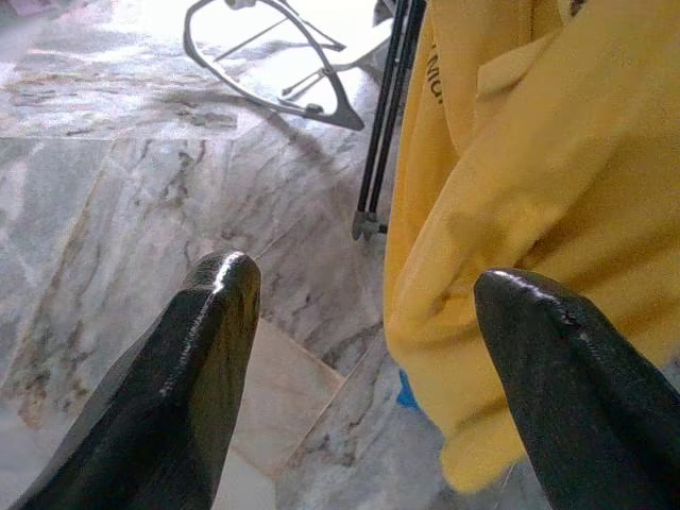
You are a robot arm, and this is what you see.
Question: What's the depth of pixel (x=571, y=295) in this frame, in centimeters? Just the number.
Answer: 7.7

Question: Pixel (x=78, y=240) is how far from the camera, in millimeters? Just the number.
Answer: 855

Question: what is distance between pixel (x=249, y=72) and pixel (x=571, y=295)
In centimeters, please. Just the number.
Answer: 129.3

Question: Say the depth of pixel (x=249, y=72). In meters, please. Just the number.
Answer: 1.219

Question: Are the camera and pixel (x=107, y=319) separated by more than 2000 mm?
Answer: no

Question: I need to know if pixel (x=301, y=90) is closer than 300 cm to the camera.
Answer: yes

